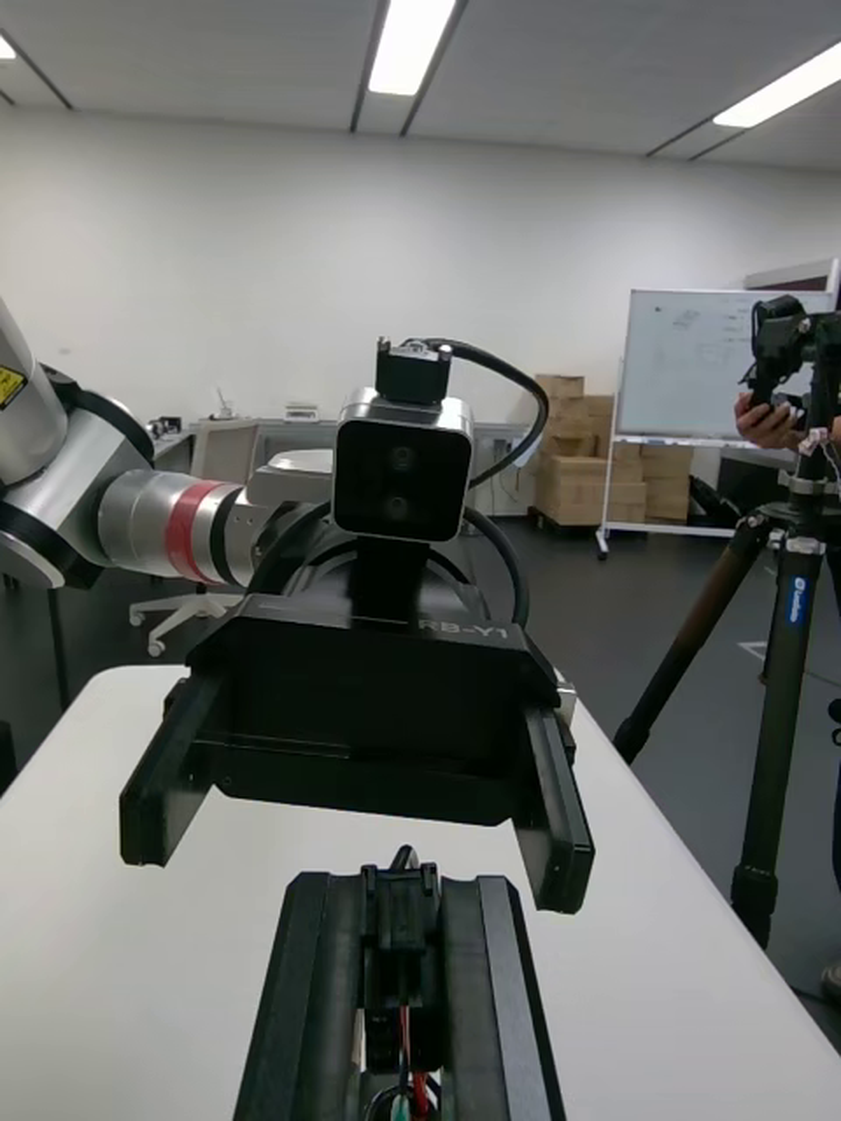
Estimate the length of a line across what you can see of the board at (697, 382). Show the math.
True span ≈ 90.8 cm
Edge pixels: (696, 436), (701, 291)
Span in the image = sqrt((701 - 696)^2 + (436 - 291)^2) = 145 px
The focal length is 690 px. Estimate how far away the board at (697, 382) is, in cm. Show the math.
Depth = focal length * true span / span in the image = 690 * 90.8 / 145 = 432.1 cm
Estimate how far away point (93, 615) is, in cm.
328.6
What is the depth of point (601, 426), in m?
4.930
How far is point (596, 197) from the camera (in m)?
4.810
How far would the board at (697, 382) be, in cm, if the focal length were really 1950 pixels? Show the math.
Depth = focal length * true span / span in the image = 1950 * 90.8 / 145 = 1221.1 cm
